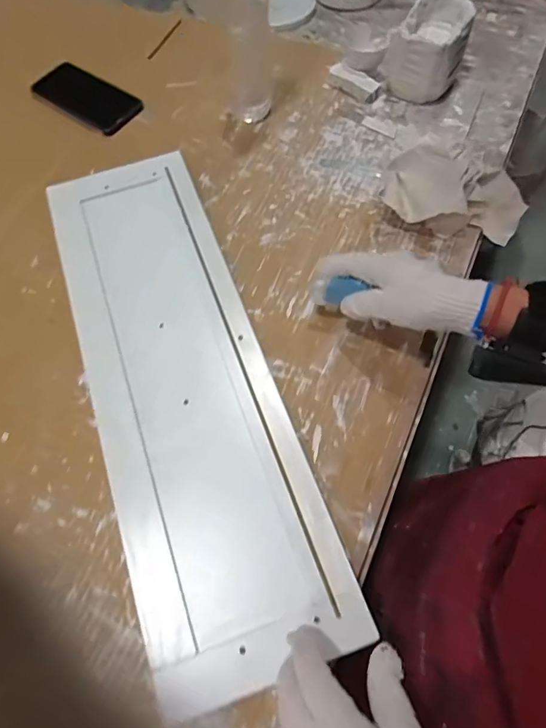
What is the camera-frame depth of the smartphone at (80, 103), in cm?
67.1
